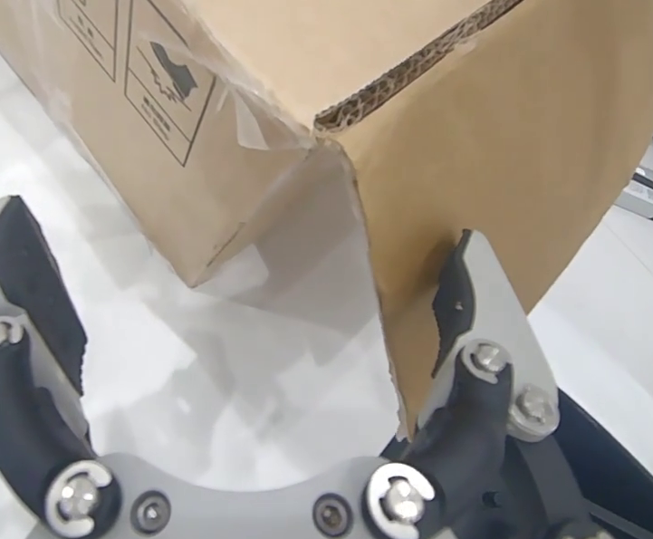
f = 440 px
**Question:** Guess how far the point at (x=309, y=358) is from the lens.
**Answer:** 9.9 inches

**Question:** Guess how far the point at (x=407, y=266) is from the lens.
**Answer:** 5.1 inches

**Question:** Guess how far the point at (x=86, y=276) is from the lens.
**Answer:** 8.1 inches

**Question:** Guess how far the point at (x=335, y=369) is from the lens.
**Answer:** 10.1 inches

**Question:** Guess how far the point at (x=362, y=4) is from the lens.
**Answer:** 4.2 inches

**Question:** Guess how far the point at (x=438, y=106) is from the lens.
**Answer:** 4.6 inches

